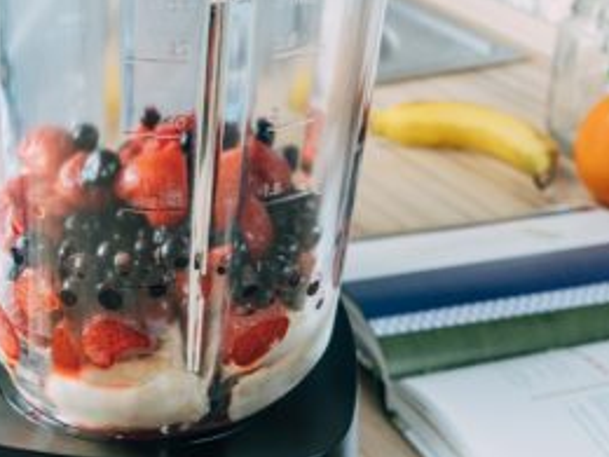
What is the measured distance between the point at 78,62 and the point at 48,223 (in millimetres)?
69

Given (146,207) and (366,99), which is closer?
(146,207)

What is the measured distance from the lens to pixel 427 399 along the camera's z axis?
0.91 m

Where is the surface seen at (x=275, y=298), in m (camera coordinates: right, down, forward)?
(-0.01, 0.03, 0.56)

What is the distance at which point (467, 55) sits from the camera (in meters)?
1.58

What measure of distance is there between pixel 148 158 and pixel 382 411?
17.9 inches

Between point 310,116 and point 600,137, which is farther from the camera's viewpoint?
point 600,137

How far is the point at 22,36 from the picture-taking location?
57 centimetres

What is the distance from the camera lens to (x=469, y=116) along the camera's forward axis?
1326mm

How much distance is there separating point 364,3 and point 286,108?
6 centimetres

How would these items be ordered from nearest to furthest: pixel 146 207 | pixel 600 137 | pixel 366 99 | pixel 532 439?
pixel 146 207
pixel 366 99
pixel 532 439
pixel 600 137

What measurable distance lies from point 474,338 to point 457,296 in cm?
3

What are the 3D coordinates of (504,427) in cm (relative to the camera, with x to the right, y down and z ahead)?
(12, 12, 89)

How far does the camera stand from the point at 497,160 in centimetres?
133

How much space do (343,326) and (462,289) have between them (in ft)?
1.24

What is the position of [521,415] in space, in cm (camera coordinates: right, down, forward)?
(13, 11, 91)

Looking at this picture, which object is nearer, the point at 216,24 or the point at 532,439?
the point at 216,24

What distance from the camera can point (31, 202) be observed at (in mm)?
553

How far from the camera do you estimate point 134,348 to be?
532 millimetres

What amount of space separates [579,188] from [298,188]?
0.76 meters

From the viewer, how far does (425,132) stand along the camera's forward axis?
1.34 meters

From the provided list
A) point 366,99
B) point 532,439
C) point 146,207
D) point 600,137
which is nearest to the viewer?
point 146,207

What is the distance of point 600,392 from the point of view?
94cm
